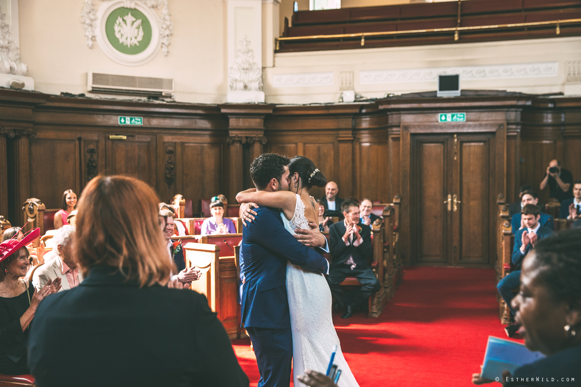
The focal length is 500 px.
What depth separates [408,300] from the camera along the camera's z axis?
6367 millimetres

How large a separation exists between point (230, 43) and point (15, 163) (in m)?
4.43

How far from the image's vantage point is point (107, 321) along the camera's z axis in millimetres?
1049

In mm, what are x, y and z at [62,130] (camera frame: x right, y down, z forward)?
(-4062, -1131, 8977)

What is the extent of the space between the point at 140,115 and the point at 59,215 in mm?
3254

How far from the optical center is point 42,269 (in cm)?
296

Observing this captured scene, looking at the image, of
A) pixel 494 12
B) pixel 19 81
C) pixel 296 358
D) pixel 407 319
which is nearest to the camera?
pixel 296 358

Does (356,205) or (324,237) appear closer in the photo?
(324,237)

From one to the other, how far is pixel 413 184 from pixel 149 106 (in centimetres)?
507

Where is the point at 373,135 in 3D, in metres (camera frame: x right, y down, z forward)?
(1.59, -1.12, 9.64)

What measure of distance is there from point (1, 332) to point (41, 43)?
7.66 m

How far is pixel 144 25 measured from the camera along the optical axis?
9.65 m

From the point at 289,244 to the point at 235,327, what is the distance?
9.19ft

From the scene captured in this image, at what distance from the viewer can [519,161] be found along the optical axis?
874cm

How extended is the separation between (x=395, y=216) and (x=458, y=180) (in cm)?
172

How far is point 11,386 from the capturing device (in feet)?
7.50

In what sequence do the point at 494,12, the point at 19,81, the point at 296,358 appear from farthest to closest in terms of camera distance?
the point at 494,12 → the point at 19,81 → the point at 296,358

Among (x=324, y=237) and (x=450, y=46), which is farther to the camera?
(x=450, y=46)

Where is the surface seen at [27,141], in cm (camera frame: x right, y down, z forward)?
(-439, -87, 840)

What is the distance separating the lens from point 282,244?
237 cm

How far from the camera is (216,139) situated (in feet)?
33.1

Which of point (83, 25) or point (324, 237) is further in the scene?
point (83, 25)

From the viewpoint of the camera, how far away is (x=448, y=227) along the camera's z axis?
29.2 ft
